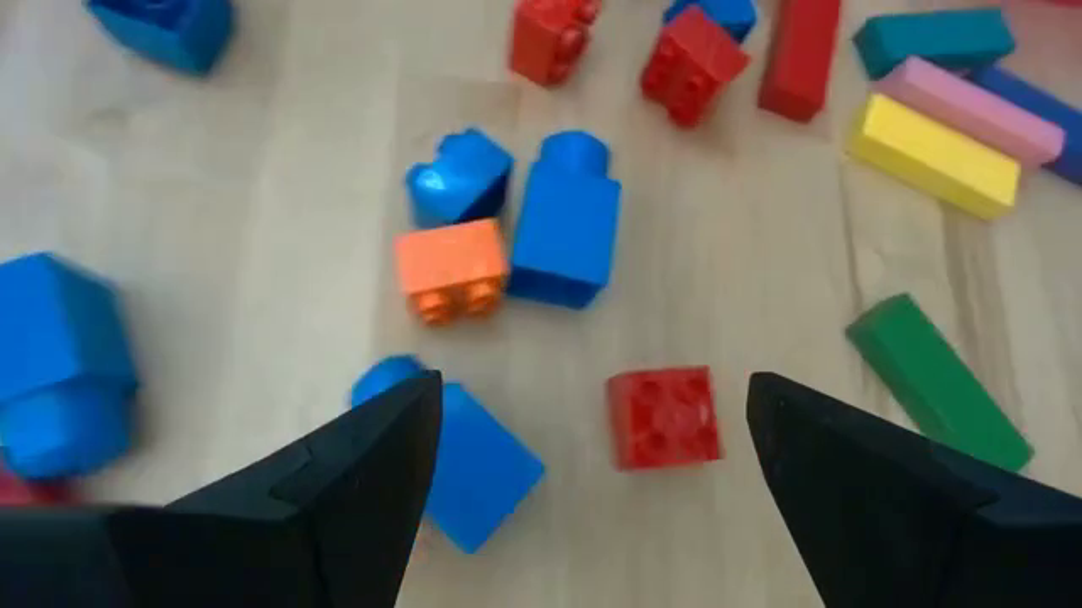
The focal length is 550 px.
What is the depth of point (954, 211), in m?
0.241
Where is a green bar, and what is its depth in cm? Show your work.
Location: (937, 389)
Edges: (910, 416), (968, 370)
Size in pixels = √((968 − 910)² + (416 − 370)²) = 74 px
Physical size ≈ 2.7 cm
Distance from the camera = focal length × physical size / size in pixels = 550 × 2.7 / 74 = 20.1 cm
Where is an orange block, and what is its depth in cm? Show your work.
Location: (452, 260)
Edges: (399, 283), (505, 263)
Size in pixels = √((505 − 399)² + (283 − 263)²) = 108 px
Physical size ≈ 3.3 cm
Distance from the camera = focal length × physical size / size in pixels = 550 × 3.3 / 108 = 16.8 cm
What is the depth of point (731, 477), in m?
0.195
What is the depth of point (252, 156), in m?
0.200
